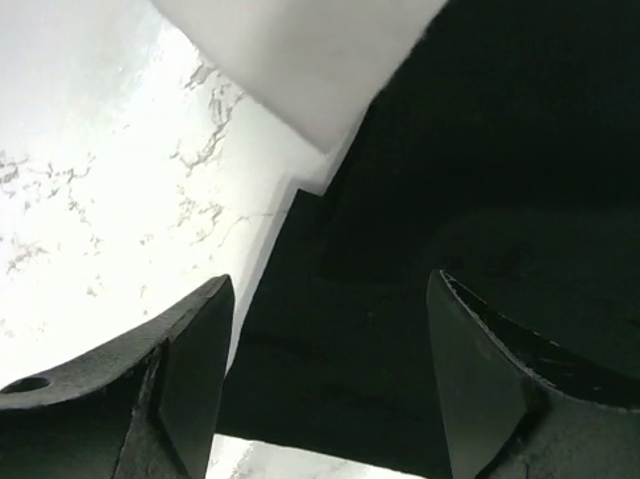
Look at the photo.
### Of the surface at (82, 463) and the surface at (144, 103), which has the smaller depth? Answer in JSON.
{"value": "surface at (82, 463)"}

### Along the viewing direction, how far away is the surface at (436, 217)? Give it in centimetres. Answer in JSON.
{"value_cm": 21.6}

### Tell me the distance from the viewpoint to the surface at (11, 338). Give it in centimetres. Answer in JSON.
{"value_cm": 22.6}

### how far away is the surface at (365, 205) from the camera in this shot
Give it in centimetres. Answer in JSON.
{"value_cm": 21.1}

### Guess how far the surface at (90, 149) is from the lens. Give it in centimetres. Answer in JSON.
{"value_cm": 19.5}

### What's the camera's distance to the surface at (350, 255)? Give it in centimetres. Answer in JSON.
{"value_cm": 22.1}

### Tell me the distance between the surface at (90, 149) and the surface at (82, 463). Give it in centimetres. Answer in JSON.
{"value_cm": 15.6}

